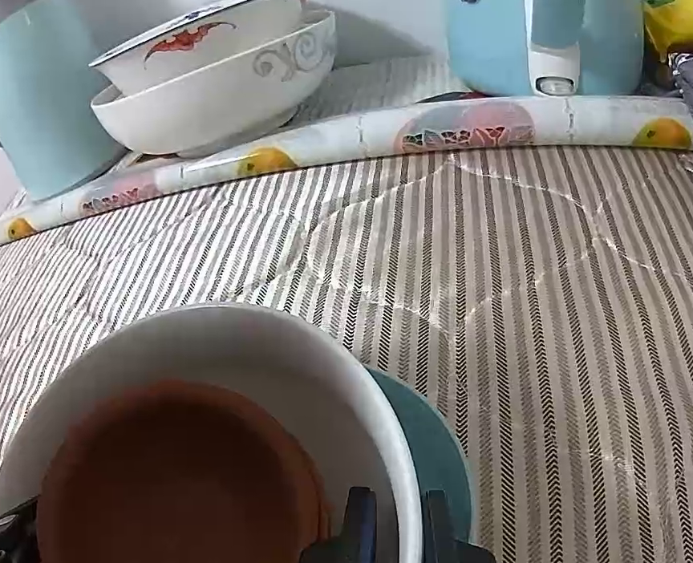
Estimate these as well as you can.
1. Find the distance between the spot at (660,164) and the camera.
25.2 cm
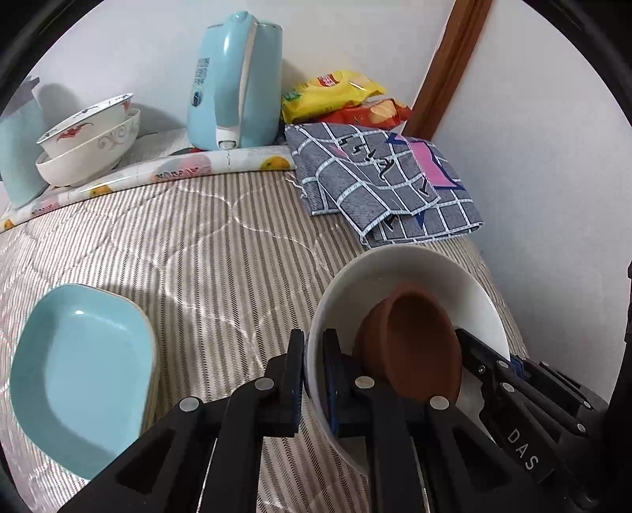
2. Find the distance between the spot at (384,100) and the camera.
30.3 cm
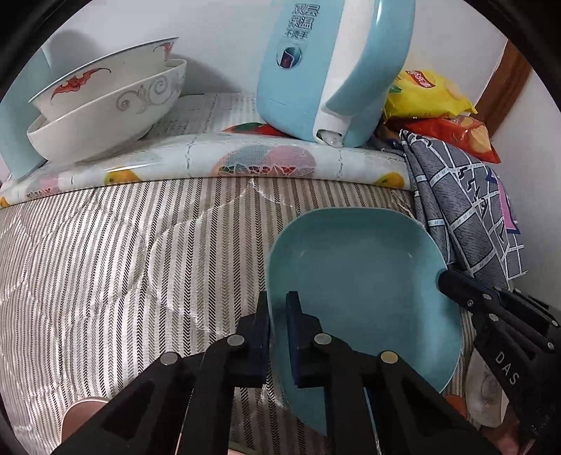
3. Find the distance between the spot at (131,344) and the camera.
10.1 cm
